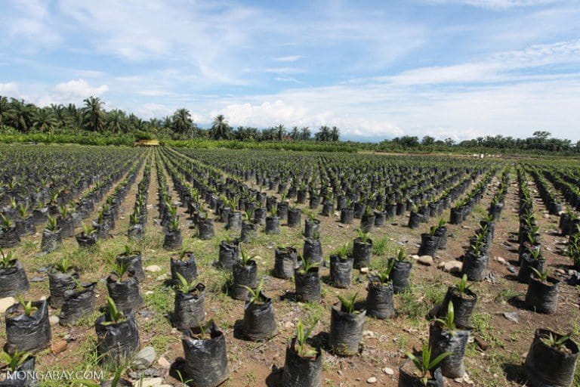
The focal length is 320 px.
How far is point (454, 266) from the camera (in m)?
6.297
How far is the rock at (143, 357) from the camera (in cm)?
353.7
